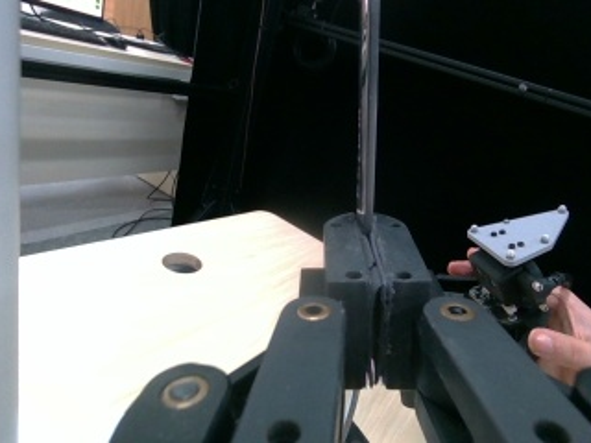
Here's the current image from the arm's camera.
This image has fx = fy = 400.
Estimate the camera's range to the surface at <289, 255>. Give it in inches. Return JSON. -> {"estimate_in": 24.1}
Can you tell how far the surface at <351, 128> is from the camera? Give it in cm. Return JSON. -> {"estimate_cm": 137.5}
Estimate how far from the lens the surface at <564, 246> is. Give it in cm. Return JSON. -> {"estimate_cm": 105.4}
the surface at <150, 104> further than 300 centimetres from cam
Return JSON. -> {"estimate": false}
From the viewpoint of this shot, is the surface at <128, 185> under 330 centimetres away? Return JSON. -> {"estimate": true}
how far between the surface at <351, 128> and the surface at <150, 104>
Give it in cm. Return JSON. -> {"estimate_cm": 83.9}
